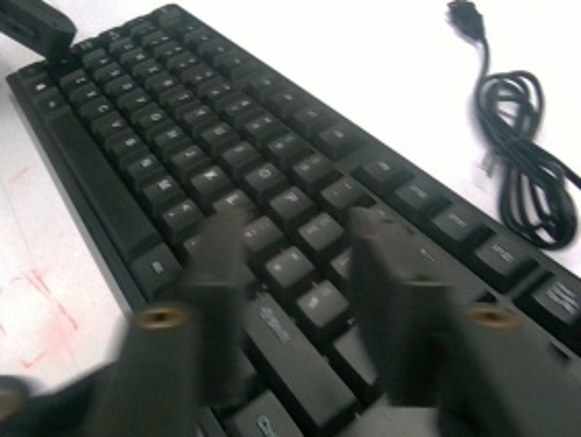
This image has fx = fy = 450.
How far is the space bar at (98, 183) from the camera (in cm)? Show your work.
Actual size ≈ 1.6 cm
Edges: (85, 193), (114, 173)
Size in pixels = √((114 - 85)² + (193 - 173)²) = 35 px
Depth = focal length × actual size / size in pixels = 450 × 1.6 / 35 = 20.6 cm
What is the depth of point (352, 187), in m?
0.18
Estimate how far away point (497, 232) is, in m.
0.16
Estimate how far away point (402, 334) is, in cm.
7.5
